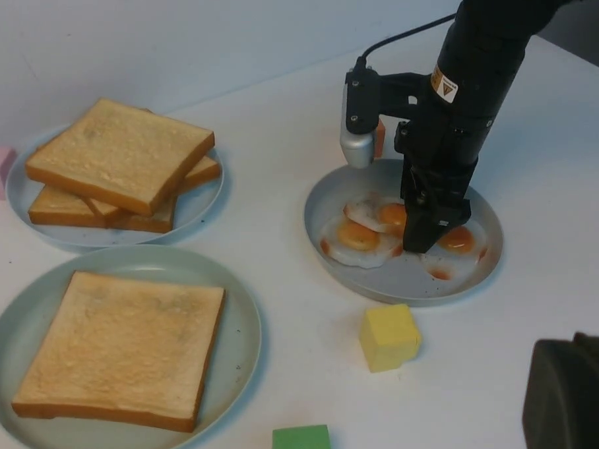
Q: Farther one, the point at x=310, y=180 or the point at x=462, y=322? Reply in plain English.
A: It would be the point at x=310, y=180.
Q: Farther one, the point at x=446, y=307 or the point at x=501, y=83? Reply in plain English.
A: It would be the point at x=446, y=307.
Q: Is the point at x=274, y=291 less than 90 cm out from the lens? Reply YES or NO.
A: YES.
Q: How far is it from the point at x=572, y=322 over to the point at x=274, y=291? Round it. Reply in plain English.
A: I'd say 25 cm.
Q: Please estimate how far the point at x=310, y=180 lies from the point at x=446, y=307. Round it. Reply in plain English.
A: My estimate is 20 cm.
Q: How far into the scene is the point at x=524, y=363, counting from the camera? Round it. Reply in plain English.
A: 45 cm from the camera.
